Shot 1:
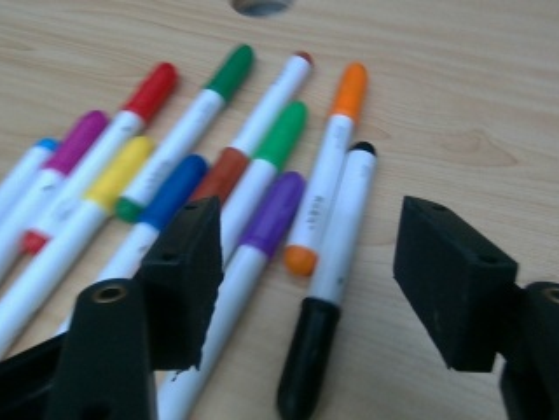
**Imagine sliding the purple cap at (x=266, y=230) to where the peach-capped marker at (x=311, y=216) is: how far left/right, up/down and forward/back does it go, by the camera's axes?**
2.1 cm to the right / 0.6 cm up / 0.1 cm forward

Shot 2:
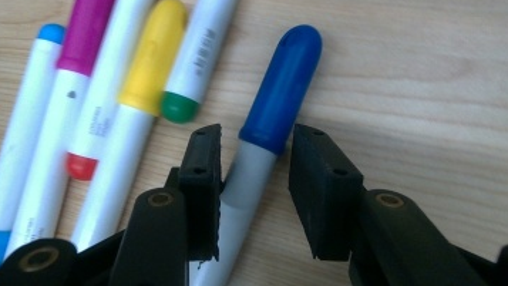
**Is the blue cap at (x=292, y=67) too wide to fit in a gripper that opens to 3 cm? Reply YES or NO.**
NO

